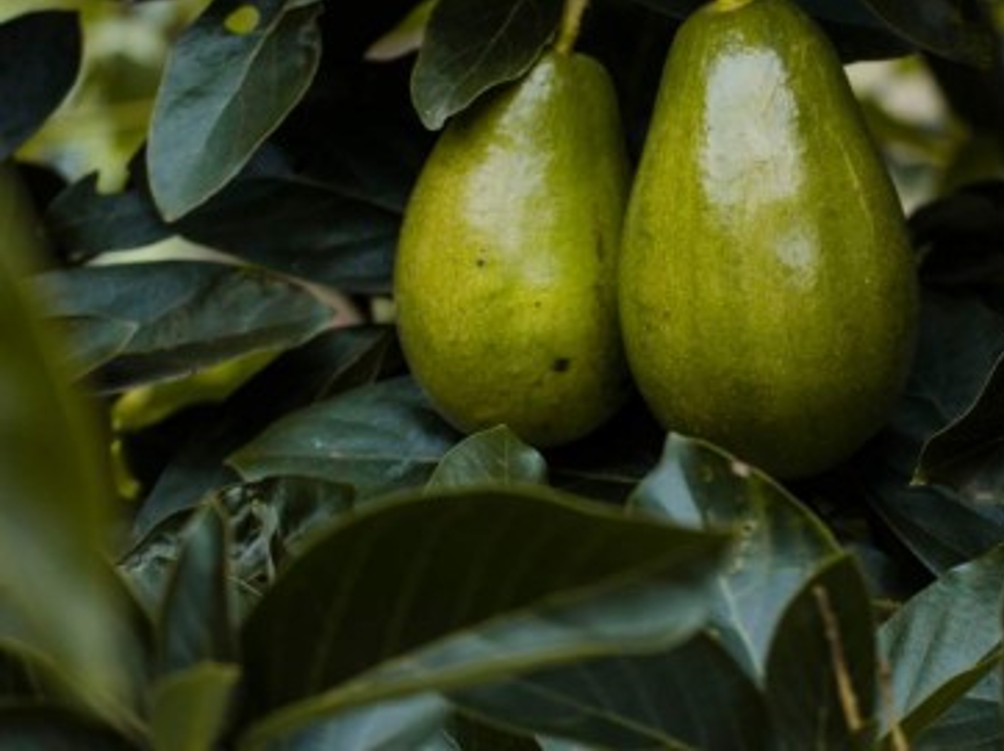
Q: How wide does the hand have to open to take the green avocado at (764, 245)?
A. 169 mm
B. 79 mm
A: B
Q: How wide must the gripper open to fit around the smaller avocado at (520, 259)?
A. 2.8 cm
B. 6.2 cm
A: B
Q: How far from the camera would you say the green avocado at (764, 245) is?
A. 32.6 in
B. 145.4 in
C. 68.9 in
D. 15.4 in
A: A
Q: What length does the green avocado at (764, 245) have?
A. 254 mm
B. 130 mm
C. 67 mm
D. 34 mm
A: B
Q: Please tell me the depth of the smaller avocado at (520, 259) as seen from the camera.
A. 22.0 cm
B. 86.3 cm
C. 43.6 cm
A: B
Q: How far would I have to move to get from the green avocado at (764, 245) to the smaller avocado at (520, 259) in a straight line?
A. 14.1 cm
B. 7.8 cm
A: B
